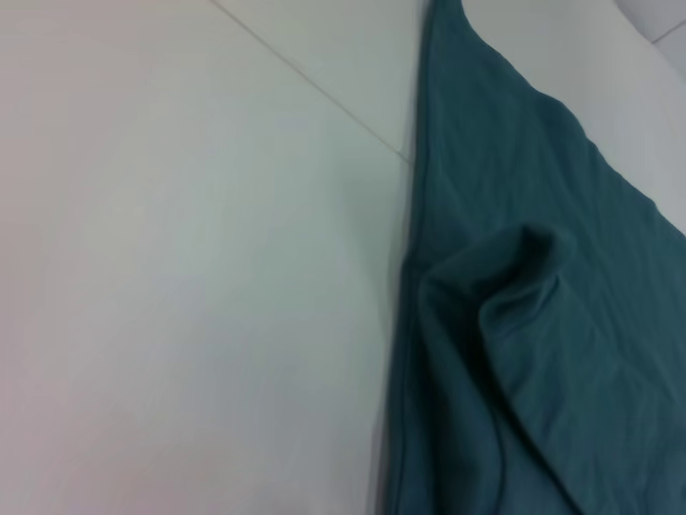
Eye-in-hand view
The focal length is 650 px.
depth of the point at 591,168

roughly 19.2 in

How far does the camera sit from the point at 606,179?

roughly 19.7 in

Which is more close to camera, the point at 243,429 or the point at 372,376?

the point at 243,429

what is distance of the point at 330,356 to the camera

roughly 9.2 in

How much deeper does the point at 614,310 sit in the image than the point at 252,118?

roughly 5.8 in

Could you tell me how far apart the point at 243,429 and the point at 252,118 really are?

roughly 5.0 in

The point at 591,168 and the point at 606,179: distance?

roughly 0.9 in

